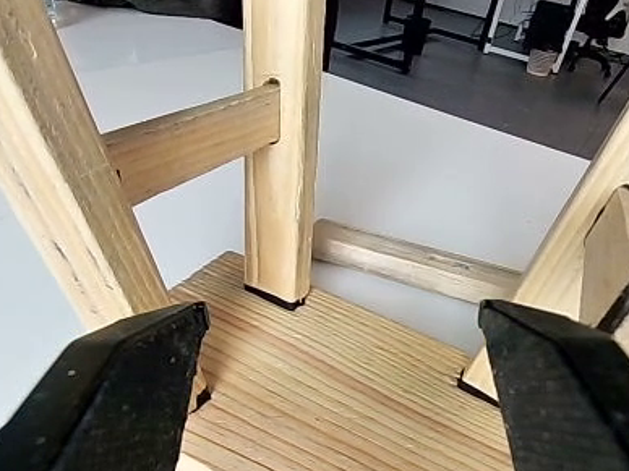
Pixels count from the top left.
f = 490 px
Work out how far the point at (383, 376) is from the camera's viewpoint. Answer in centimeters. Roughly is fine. 25 cm
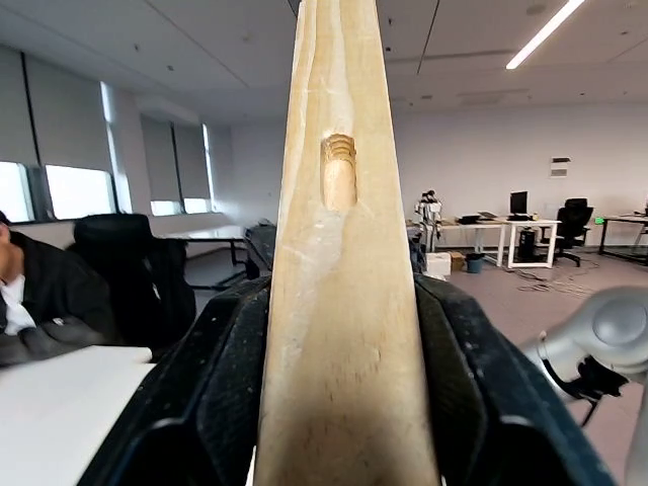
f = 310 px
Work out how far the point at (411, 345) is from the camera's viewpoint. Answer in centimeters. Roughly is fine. 7 cm
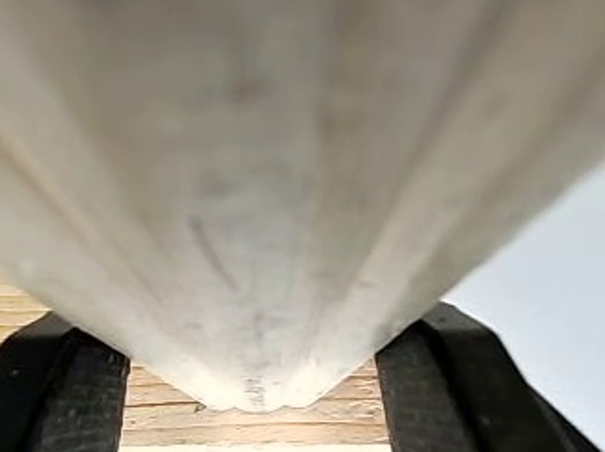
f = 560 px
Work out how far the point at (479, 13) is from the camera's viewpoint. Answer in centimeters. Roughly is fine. 4 cm
